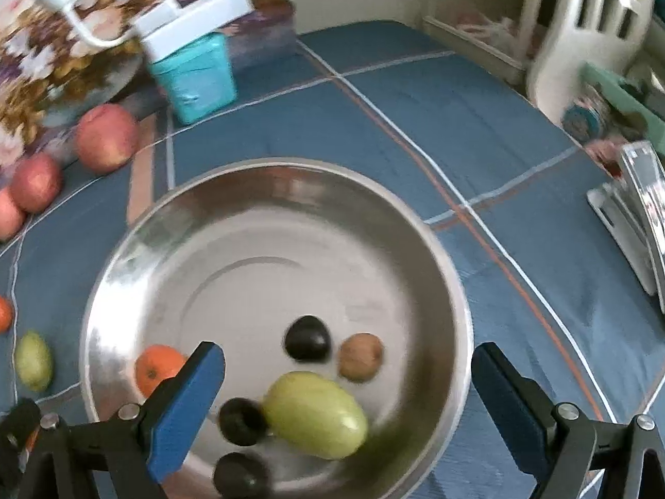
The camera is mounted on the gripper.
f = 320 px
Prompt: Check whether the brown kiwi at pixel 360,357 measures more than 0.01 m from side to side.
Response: yes

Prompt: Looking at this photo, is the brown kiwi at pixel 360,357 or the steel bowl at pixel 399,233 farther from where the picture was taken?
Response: the steel bowl

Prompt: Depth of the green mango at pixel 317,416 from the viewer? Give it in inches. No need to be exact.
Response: approximately 5 in

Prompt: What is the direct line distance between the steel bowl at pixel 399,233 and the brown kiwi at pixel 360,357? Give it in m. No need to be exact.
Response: approximately 0.07 m

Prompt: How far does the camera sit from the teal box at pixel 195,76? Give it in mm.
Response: approximately 249 mm

